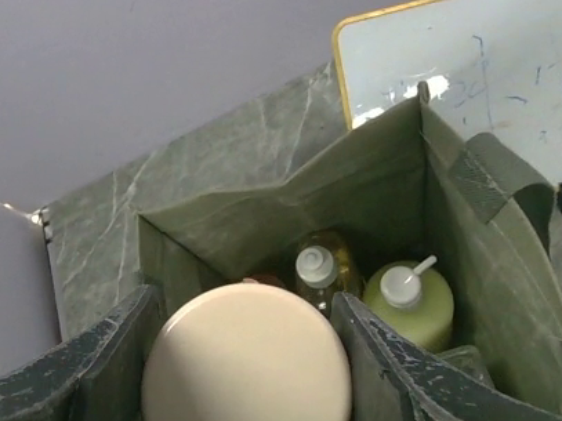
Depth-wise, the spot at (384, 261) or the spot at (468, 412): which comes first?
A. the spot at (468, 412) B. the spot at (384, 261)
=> A
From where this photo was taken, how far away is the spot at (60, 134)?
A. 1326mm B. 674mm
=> B
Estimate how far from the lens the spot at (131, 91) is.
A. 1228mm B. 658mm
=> B
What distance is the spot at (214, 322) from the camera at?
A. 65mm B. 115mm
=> B
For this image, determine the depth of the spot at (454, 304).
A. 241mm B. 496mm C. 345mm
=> B
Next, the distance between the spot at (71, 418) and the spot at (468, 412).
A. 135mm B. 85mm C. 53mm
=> C
